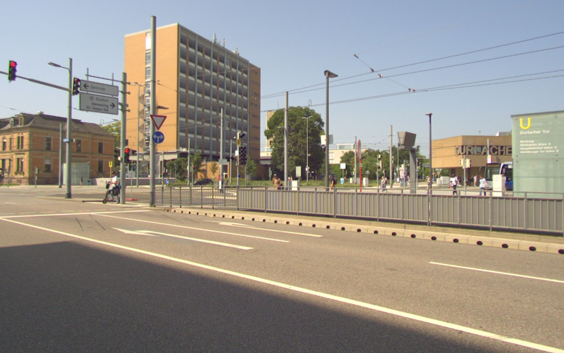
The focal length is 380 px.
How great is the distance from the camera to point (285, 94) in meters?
26.5

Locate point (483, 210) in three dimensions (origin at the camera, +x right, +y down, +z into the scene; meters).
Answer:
(4.90, 0.80, 9.51)

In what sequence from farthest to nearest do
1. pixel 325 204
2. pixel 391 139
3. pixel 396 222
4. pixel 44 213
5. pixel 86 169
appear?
pixel 86 169 > pixel 391 139 > pixel 44 213 > pixel 325 204 > pixel 396 222

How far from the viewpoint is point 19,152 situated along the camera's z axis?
7150cm

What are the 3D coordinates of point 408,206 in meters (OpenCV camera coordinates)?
(3.45, 0.80, 10.62)

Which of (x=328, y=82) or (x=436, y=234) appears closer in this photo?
(x=436, y=234)

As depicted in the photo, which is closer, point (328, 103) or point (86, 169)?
point (328, 103)

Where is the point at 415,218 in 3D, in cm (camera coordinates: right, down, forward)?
(361, 109, 1048)

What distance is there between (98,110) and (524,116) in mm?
20743

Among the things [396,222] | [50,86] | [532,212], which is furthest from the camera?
[50,86]

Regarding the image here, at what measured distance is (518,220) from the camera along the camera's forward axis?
9045 millimetres

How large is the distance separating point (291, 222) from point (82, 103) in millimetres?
12928

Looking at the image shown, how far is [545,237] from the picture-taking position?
28.3 feet

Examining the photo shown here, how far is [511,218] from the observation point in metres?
9.11

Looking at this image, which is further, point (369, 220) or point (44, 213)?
point (44, 213)

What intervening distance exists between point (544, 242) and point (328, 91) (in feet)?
22.8

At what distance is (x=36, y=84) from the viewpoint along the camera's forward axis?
16964mm

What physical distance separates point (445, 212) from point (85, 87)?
17202mm

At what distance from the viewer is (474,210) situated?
963cm

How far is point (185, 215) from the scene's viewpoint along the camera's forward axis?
48.7ft

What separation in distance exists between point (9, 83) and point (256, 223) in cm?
1276

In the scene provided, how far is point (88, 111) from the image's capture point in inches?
734

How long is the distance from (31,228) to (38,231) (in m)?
0.65
